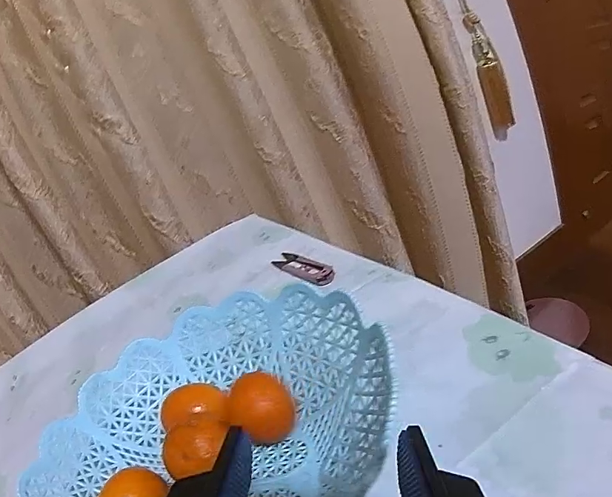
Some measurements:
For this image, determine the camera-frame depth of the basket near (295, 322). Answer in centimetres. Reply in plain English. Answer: It's about 25.6cm away.
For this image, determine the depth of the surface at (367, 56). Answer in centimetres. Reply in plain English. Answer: It's about 82.3cm away.
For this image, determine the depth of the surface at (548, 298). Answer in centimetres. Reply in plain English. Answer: It's about 130.4cm away.
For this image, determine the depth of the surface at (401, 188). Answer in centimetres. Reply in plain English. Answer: It's about 93.0cm away.
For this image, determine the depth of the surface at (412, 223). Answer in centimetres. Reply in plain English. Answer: It's about 95.7cm away.
